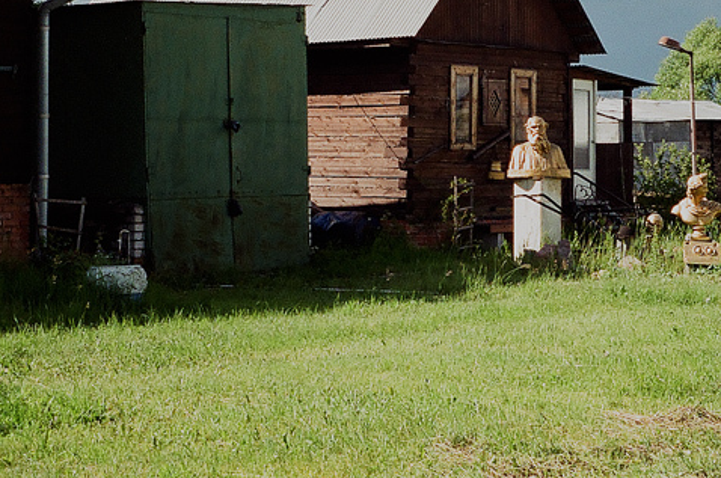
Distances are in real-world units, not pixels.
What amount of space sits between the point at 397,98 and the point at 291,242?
4.73m

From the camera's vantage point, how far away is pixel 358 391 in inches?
336

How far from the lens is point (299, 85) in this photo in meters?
16.6

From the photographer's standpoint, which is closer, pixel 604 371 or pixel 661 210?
pixel 604 371

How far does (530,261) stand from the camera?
1644cm

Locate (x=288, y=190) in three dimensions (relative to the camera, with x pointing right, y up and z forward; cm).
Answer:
(-86, 59, 1642)

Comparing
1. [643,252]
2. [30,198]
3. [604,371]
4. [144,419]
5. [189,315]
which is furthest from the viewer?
[643,252]

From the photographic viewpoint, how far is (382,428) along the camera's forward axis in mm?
7483

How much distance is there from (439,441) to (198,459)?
1.28 metres

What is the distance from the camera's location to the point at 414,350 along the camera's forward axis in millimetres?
10283

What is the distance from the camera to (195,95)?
15.4 metres

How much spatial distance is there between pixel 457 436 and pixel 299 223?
31.0 ft

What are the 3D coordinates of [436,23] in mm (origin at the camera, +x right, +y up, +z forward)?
(1173, 3335, 20659)

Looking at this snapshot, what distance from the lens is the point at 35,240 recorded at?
14.6 m

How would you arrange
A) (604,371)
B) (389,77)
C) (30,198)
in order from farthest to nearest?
(389,77), (30,198), (604,371)

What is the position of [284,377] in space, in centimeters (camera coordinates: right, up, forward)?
(-50, -92, 912)

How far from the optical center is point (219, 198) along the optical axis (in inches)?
616

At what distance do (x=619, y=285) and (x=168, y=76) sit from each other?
18.0 feet

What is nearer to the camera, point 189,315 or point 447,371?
point 447,371

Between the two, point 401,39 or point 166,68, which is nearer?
point 166,68

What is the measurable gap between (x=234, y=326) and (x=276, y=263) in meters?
4.75

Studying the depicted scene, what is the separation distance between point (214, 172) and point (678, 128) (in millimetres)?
19540

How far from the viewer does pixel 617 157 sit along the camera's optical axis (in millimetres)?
26047
